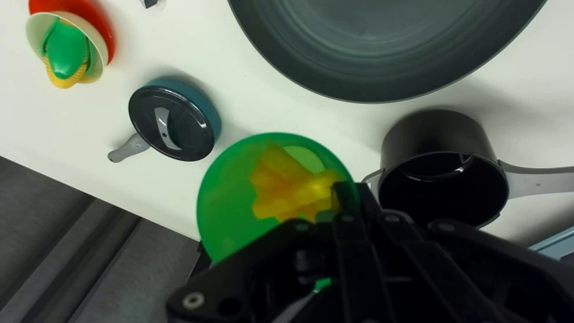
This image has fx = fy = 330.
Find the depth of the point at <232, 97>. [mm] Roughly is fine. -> About 393 millimeters.
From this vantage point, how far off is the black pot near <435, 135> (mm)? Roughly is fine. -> Close to 302 millimeters.
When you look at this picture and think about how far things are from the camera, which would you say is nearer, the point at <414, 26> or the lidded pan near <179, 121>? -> Going with the point at <414, 26>.
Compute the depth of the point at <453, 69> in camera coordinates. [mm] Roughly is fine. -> It's 285 millimeters away.
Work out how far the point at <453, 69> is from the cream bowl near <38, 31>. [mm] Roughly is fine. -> Close to 421 millimeters.
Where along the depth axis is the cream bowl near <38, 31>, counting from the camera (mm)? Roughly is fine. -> I'd say 354 millimeters.
